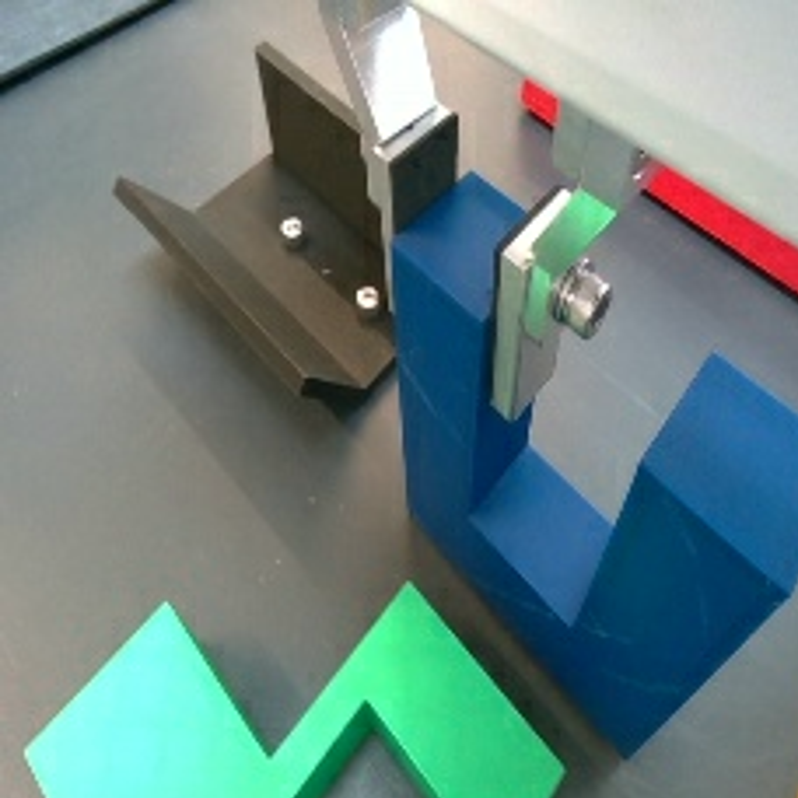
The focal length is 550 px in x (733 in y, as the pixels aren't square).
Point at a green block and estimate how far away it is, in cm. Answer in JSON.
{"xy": [155, 778], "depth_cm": 14.5}
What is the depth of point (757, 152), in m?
0.061
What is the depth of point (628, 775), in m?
0.178
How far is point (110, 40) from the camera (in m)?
0.336
